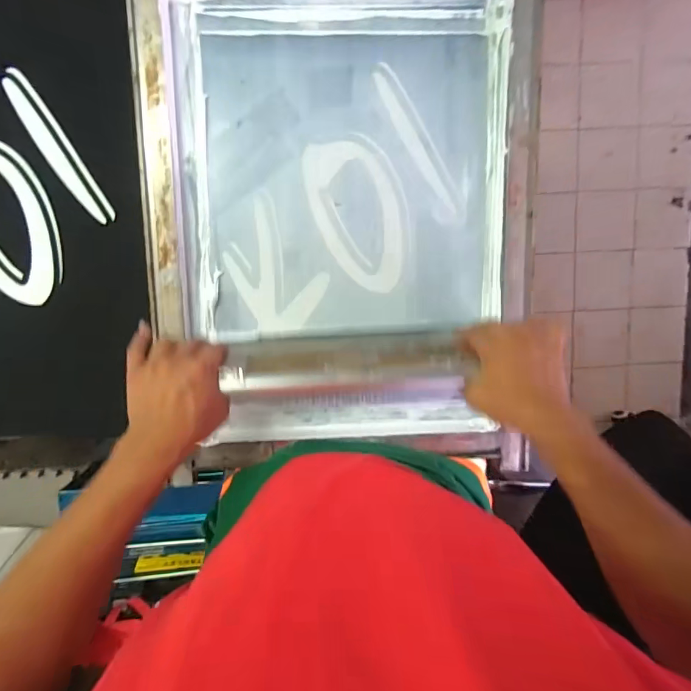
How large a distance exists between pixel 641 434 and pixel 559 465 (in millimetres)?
961

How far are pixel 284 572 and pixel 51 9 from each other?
80.5cm

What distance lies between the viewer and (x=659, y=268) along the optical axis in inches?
59.93

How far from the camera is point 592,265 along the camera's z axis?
152.4 cm

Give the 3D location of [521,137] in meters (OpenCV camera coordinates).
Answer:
(0.212, -0.254, 0.504)

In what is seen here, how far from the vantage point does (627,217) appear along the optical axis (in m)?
1.48

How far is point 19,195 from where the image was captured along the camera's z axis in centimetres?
48.4

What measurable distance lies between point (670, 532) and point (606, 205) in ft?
4.65

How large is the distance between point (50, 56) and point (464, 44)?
0.61 metres

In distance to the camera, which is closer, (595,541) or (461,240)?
(595,541)

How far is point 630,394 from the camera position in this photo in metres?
1.59

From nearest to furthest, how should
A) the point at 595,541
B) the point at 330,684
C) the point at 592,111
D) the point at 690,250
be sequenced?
the point at 330,684 < the point at 595,541 < the point at 592,111 < the point at 690,250

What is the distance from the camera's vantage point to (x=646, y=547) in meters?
0.37

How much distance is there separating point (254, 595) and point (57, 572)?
18.9cm

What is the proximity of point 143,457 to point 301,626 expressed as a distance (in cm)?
22.9

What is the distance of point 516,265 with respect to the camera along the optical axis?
1.762ft

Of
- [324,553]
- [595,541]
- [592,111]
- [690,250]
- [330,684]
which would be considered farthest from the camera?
[690,250]

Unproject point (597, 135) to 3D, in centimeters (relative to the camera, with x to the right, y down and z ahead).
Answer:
(83.5, -70.7, 140.3)

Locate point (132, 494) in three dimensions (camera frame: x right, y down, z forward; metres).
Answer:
(-0.191, 0.132, 0.371)

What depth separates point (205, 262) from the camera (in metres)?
0.52

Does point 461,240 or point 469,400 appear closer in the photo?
point 469,400

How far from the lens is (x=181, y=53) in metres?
0.47

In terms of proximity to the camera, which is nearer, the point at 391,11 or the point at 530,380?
the point at 530,380
